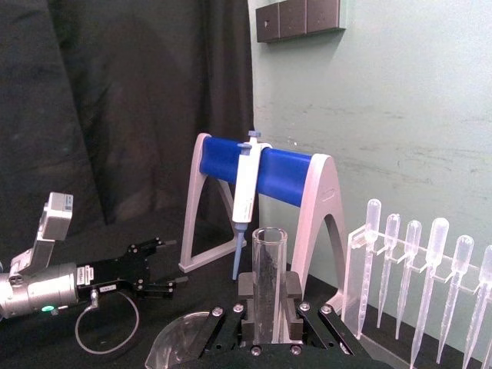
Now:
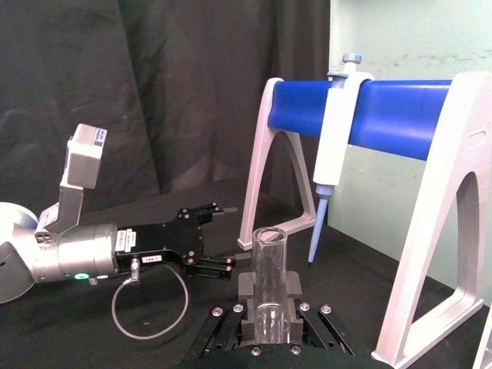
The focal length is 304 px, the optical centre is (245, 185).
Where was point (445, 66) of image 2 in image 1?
[337, 116]
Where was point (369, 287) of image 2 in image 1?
hidden
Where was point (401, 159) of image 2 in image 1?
hidden
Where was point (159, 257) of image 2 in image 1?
[114, 286]
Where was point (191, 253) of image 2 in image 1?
[140, 281]
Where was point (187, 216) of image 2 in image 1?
[135, 250]
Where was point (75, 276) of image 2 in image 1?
[42, 309]
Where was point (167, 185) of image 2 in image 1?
[112, 215]
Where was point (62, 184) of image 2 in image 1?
[38, 238]
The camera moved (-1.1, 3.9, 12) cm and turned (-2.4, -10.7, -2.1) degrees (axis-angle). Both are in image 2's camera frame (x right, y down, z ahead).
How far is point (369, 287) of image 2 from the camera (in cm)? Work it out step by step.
Same point in image 1: hidden, so can't triangulate
Depth ≈ 41.8 cm
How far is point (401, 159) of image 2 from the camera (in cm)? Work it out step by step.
Same point in image 1: hidden, so can't triangulate
Depth ≈ 73.0 cm
